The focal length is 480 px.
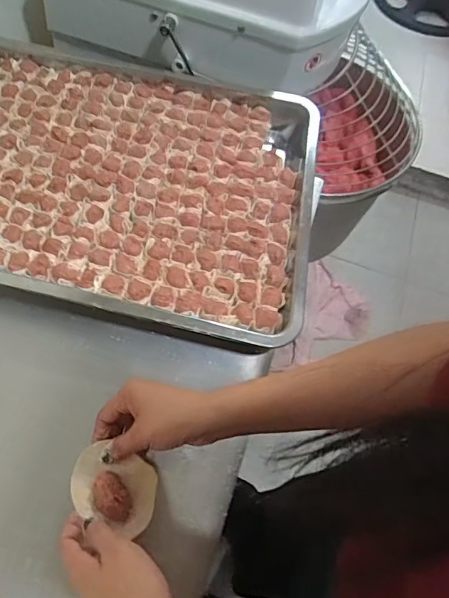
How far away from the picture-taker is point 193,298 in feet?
1.73

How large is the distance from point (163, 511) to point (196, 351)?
6.49 inches

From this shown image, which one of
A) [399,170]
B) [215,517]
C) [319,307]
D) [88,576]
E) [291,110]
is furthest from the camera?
[319,307]

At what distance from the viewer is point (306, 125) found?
0.68 m

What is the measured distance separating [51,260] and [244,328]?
22.8 centimetres

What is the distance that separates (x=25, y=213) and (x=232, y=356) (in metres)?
0.29

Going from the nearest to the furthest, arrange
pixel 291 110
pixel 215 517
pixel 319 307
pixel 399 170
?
1. pixel 215 517
2. pixel 291 110
3. pixel 399 170
4. pixel 319 307

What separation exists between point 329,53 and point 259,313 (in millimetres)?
474

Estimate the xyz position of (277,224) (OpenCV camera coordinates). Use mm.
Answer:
(59, -93, 591)

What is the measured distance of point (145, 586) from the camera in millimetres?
344

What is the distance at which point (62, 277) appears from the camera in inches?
19.86

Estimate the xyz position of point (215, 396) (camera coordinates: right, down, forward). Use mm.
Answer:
(-11, 82, 413)

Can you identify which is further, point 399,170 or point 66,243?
point 399,170

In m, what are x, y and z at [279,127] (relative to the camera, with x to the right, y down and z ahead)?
(0.074, -0.248, 0.686)

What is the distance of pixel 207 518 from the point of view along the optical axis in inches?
18.30

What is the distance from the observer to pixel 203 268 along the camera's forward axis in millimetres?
545

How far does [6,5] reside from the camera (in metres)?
0.79

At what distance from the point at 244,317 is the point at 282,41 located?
45.2 cm

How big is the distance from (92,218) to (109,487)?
298 mm

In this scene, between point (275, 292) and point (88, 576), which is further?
point (275, 292)

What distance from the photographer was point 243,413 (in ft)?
1.33

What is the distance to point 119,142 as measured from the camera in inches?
23.94
